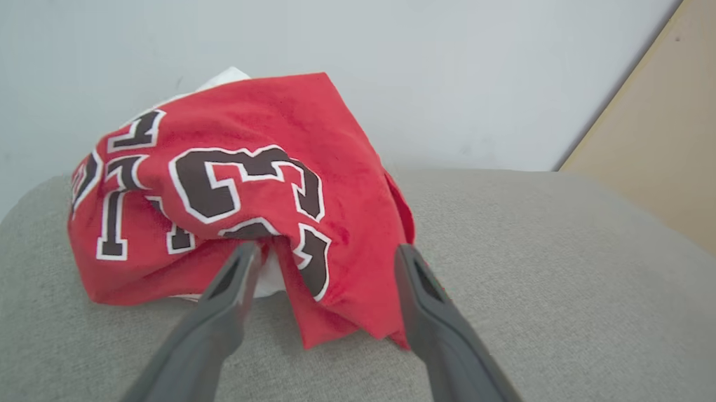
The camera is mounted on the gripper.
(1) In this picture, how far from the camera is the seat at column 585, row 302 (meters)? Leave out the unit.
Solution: 0.327
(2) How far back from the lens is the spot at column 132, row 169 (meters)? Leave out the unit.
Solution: 0.145
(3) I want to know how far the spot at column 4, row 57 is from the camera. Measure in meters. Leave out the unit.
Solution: 0.360
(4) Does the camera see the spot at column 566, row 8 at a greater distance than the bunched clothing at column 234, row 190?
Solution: Yes
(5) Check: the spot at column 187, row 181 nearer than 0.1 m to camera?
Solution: No
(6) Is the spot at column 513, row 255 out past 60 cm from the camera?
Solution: No
